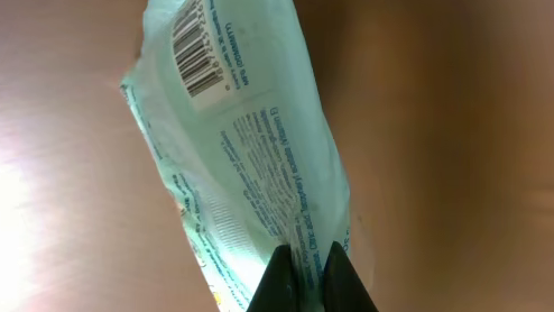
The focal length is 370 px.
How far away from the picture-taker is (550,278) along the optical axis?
14.73 inches

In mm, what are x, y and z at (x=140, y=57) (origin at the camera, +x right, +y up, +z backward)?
(-52, 38, -141)

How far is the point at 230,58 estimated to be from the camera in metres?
0.08

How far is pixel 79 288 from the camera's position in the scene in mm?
162

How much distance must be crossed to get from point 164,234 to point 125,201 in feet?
0.08

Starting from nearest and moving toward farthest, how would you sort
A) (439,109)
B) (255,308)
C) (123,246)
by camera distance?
(255,308) → (123,246) → (439,109)

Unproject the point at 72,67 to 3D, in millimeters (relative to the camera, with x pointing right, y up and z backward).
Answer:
(-74, 32, -136)

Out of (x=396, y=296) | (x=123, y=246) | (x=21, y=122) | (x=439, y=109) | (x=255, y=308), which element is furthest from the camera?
(x=396, y=296)

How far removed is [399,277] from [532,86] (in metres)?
0.18

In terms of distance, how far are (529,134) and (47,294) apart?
1.084 ft

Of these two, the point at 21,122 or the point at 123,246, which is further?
the point at 123,246

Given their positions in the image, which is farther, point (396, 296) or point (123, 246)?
point (396, 296)

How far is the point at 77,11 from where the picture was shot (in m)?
0.13

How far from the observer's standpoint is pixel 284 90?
0.248 ft

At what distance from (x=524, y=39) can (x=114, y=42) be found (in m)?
0.26

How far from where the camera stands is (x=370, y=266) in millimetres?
240

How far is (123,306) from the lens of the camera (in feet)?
0.57

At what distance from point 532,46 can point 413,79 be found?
0.12 meters

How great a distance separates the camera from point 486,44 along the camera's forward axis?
22.5 cm

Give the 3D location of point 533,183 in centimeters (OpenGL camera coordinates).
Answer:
(22.5, -2.4, -30.3)

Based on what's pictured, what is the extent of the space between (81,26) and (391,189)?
18.4 cm

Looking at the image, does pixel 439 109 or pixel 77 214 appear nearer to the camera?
pixel 77 214

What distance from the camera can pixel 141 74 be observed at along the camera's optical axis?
13.8 cm
